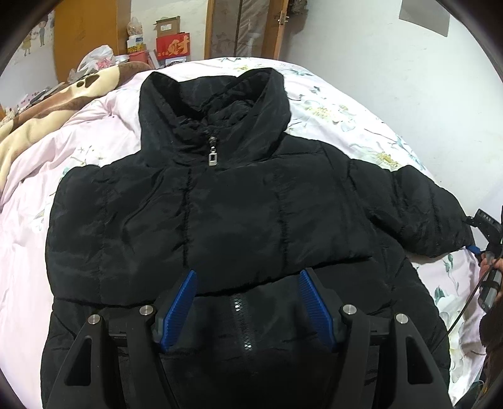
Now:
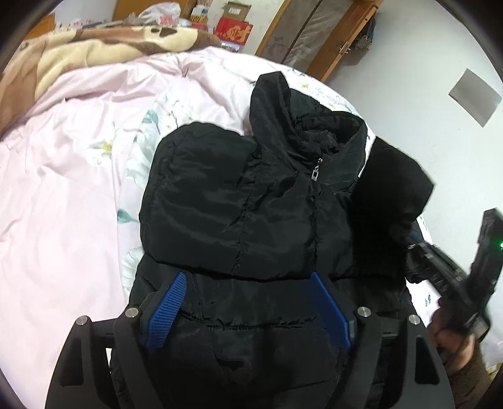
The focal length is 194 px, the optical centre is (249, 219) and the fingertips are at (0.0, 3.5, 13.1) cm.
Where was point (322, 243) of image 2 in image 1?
[194, 246]
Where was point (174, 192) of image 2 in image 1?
[55, 240]
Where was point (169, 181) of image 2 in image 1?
[53, 232]
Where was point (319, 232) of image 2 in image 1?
[191, 233]
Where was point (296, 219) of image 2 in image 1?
[149, 228]
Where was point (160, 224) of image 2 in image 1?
[52, 269]
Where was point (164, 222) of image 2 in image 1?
[54, 267]
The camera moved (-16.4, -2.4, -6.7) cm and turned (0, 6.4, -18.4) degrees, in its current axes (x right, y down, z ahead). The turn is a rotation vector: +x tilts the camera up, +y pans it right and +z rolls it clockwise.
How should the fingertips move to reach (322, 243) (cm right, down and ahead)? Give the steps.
In image 1: (194, 246)
Lens distortion: small
Without the rotation = (194, 246) rotated by (0, -6.4, 18.4) degrees = (164, 224)
Disparity in x = 164 - 322 = -158 px
Pixels from centre = 164 - 249 = -85 px
Depth = (focal length * move right - pixels from centre * move ahead) / disparity = (194 * (-16.4) - (-85) * (-6.7)) / (-158) = (-3181.6 - 569.5) / (-158) = -3751.1 / (-158) = 23.7 cm
Right of the camera: about 9.4 cm
Down from the camera: about 3.0 cm
From the fingertips = (right, down, depth) - fingertips = (9.4, 3.0, 23.7) - (0.0, 3.5, 13.1) = (9.4, -0.5, 10.6) cm
Between the fingers? no
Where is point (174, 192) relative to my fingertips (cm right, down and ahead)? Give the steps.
In image 1: (55, 240)
Lens distortion: too large to triangulate
Estimated depth: about 18.2 cm
Right of the camera: about -7.6 cm
Down from the camera: about -2.7 cm
From the fingertips = (right, down, depth) - fingertips = (-7.6, -2.7, 18.2) - (0.0, 3.5, 13.1) = (-7.6, -6.2, 5.1) cm
Between the fingers? no
